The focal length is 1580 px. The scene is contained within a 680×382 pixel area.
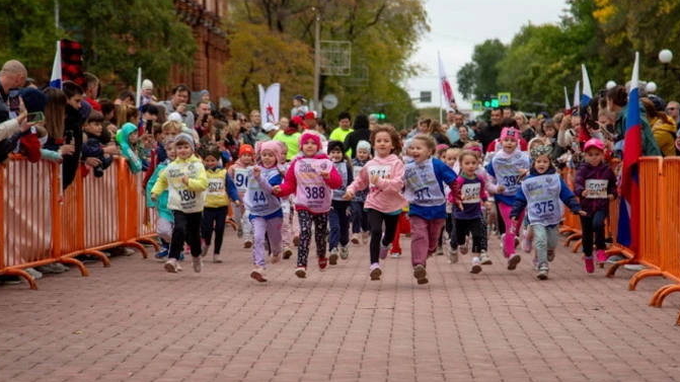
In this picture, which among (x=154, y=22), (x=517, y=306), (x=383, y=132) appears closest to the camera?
(x=517, y=306)

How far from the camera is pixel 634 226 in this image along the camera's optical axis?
55.7 ft

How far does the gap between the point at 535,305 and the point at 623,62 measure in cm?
5693

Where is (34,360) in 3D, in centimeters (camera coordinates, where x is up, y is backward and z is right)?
(-104, -970, -187)

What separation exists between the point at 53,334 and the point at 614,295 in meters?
5.59

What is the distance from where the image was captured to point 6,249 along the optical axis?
14747 mm

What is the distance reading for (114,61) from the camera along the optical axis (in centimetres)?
6834

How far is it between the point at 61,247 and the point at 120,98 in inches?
274

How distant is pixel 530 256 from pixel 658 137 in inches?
119

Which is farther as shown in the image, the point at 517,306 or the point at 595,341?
the point at 517,306

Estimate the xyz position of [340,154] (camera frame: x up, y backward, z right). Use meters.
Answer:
(0.50, -21.59, 0.00)

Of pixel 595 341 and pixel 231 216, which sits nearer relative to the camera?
pixel 595 341

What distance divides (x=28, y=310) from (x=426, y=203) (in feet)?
15.9

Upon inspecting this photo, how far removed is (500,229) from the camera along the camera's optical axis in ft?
68.0

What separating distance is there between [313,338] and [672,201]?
202 inches

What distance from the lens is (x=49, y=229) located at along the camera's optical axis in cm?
1631

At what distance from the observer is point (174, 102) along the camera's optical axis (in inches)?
931

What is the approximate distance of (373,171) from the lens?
16156 millimetres

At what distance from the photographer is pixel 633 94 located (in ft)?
56.7

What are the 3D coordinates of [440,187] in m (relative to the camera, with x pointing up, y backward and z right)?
(0.03, -16.22, 1.03)

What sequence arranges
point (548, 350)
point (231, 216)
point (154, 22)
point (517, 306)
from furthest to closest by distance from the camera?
point (154, 22), point (231, 216), point (517, 306), point (548, 350)

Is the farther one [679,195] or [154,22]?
[154,22]

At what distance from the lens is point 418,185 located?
16.2 m
